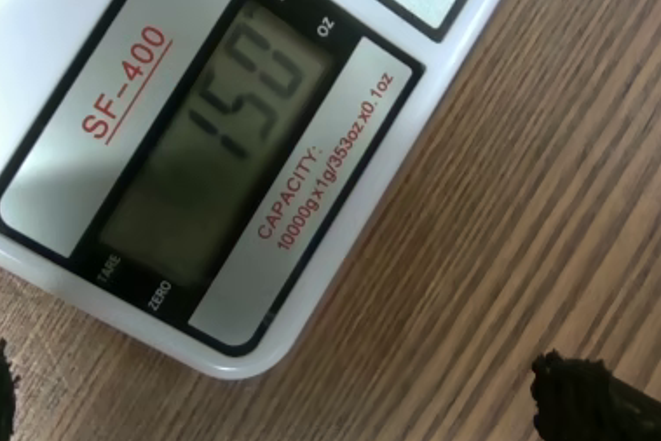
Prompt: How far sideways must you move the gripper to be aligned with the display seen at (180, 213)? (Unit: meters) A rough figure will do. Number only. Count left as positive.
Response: +0.02

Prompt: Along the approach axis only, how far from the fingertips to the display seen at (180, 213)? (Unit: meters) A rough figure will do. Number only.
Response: 0.02

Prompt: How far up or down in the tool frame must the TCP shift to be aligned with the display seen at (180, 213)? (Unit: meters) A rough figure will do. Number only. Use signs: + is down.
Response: -0.02

